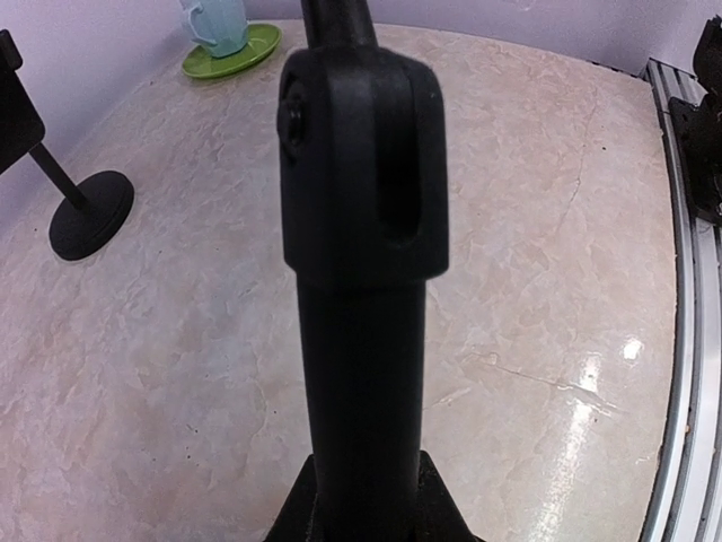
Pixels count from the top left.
**Question:** For the spot at pixel 199,163 and the spot at pixel 269,43, whose distance to the camera is larger?
**Answer:** The spot at pixel 269,43.

**Question:** For the spot at pixel 344,286 and the spot at pixel 227,49, whose distance to the camera is larger?
**Answer:** The spot at pixel 227,49.

**Question:** For the spot at pixel 496,19 and the spot at pixel 505,454, whose distance to the camera is larger?
**Answer:** The spot at pixel 496,19.

**Question:** The spot at pixel 254,86 is less than 1000 millimetres from camera, true?
**Answer:** Yes.

**Question:** Please compute the straight-line distance between the spot at pixel 344,286 and the spot at pixel 505,454.
**Answer:** 214 millimetres.

**Question:** What is the direct line distance between the spot at pixel 496,19 and the spot at pixel 254,86?
**Answer:** 370 millimetres.

